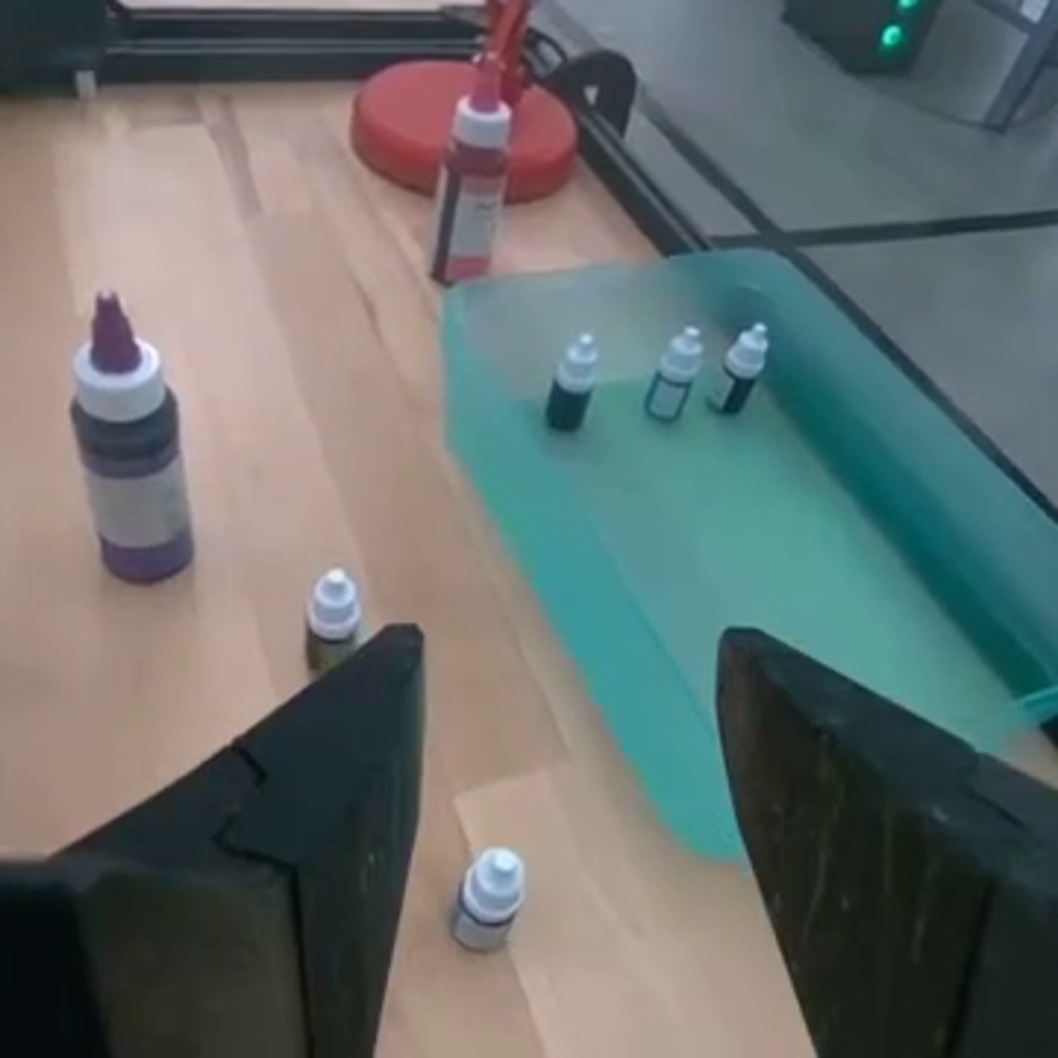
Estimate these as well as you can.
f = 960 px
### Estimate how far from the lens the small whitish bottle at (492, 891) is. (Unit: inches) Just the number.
11

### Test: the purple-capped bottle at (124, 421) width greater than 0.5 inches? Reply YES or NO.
YES

